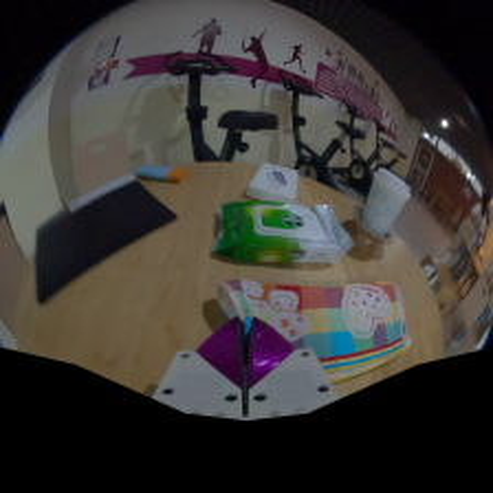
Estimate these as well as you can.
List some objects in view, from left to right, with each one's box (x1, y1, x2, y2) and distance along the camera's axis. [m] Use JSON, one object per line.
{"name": "blue and orange tube", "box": [134, 165, 187, 183], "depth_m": 0.425}
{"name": "green wet wipes pack", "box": [213, 200, 352, 262], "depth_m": 0.278}
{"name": "white small box", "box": [246, 163, 297, 202], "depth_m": 0.427}
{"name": "black exercise bike", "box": [277, 70, 365, 191], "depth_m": 1.681}
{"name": "black exercise bike", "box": [332, 119, 405, 196], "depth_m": 2.459}
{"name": "white paper cup", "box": [363, 169, 412, 235], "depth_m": 0.269}

